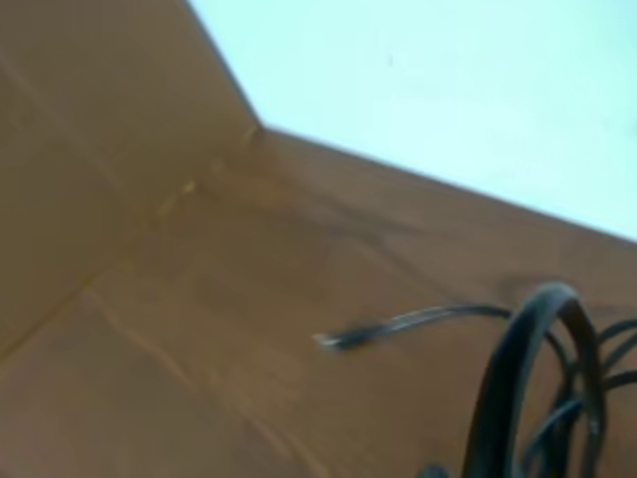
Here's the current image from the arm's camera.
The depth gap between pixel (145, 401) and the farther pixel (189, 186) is 26 cm.
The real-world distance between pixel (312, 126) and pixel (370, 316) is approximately 34 cm.
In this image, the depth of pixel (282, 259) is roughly 82 cm.
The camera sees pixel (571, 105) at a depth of 55 cm.
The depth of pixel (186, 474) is 67 cm.
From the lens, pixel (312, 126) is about 94 cm away.
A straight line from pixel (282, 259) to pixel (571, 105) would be 39 cm long.
